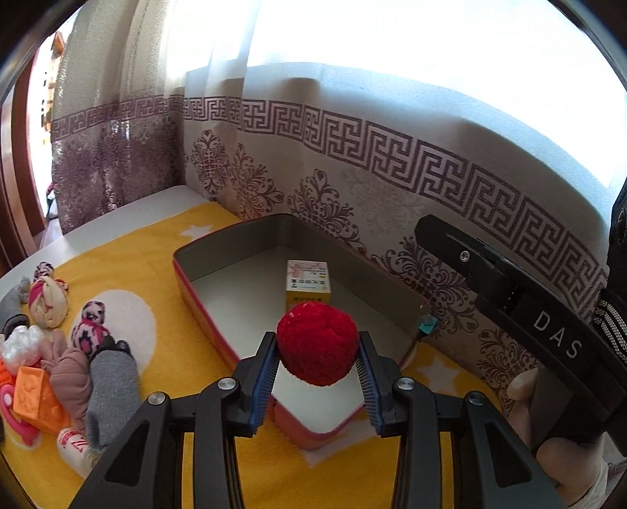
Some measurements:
| additional distance the small box at x=308, y=284 beyond the curtain at x=392, y=188 | 4.2 centimeters |
| additional distance point x=500, y=350 beyond the pompom at x=318, y=343 | 10.7 centimeters |
| additional distance point x=312, y=287 beyond point x=378, y=120 | 6.8 centimeters |
| viewer distance to the blanket at x=157, y=243 | 33.0 centimeters |
| lens-to-point x=266, y=293 distance | 28.9 centimeters |
| point x=299, y=189/point x=200, y=131 farther from lens | Point x=200, y=131 |
| point x=209, y=326 observed depth | 18.7 centimeters |
